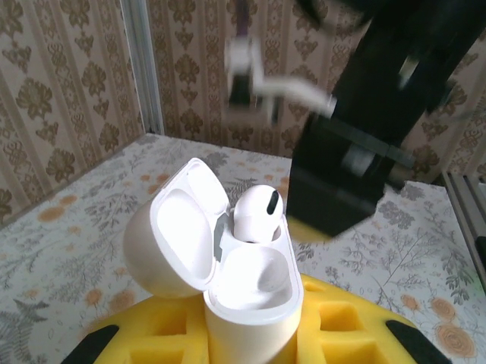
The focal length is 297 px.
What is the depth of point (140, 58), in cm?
72.3
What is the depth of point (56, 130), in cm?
57.1
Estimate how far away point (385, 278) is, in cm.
40.3
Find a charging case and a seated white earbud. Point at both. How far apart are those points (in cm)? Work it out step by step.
Charging case: pixel (254, 307), depth ≈ 6.1 cm
Seated white earbud: pixel (256, 212), depth ≈ 8.5 cm
Difference in the image plane ≈ 1.7 cm
Depth difference = 8.5 - 6.1 = 2.4 cm
Total distance = √(difference in the image plane² + depth difference²) = √(1.7² + 2.4²) = 2.9 cm
